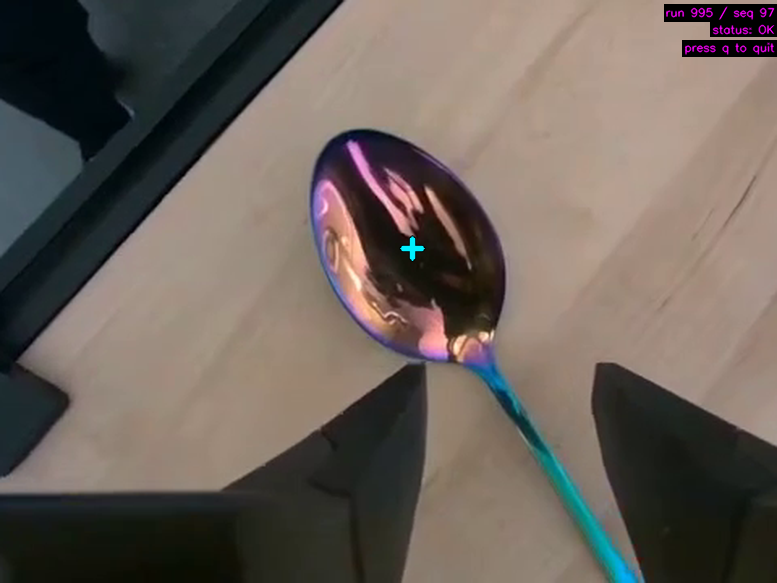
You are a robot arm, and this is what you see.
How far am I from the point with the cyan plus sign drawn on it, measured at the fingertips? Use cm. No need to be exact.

4 cm

